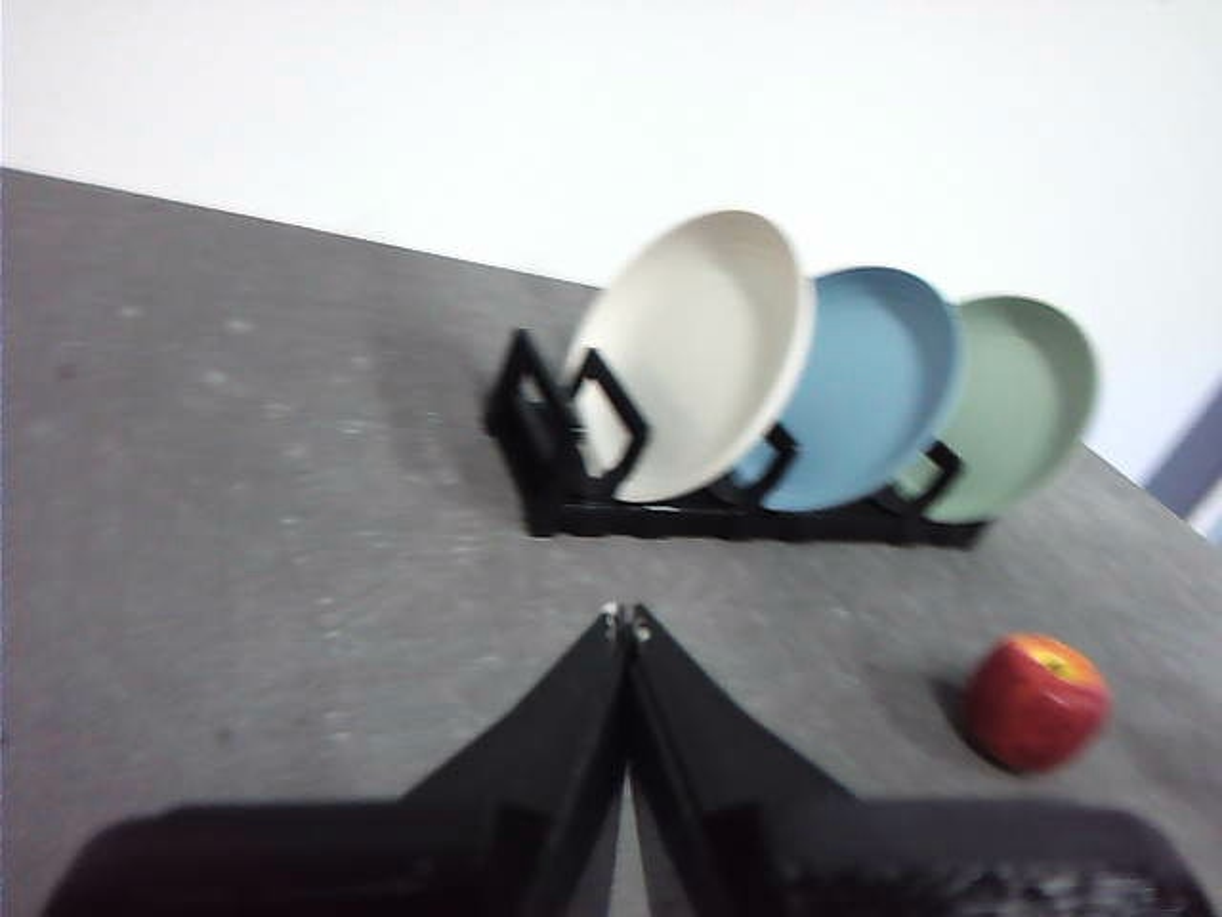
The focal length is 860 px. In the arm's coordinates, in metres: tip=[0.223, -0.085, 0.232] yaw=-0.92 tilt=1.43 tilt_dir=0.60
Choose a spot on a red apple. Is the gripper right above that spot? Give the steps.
Red apple: pixel (1037, 696)
Where the gripper would land: below the picture
Offset right in the picture ≈ 0.296 m
Offset up in the picture ≈ 0.247 m
Picture right, in the arm's axes = (cos(yaw), sin(yaw)) = (cos(-0.92), sin(-0.92)) = (0.606, -0.796)
Picture up, in the arm's axes = (-sin(yaw), cos(yaw)) = (0.796, 0.606)
Move = offset right · picture right + offset up · picture up = 0.296 · (0.606, -0.796) + 0.247 · (0.796, 0.606) = (0.376, -0.086) m
Goal = tip + move = (0.223, -0.085) + (0.376, -0.086) = (0.599, -0.171) m
Length of the move = √(0.376² + (-0.086)²) = 0.386 m
Lined up (within 0.02 m)? 0.386 ≥ 0.02, so no
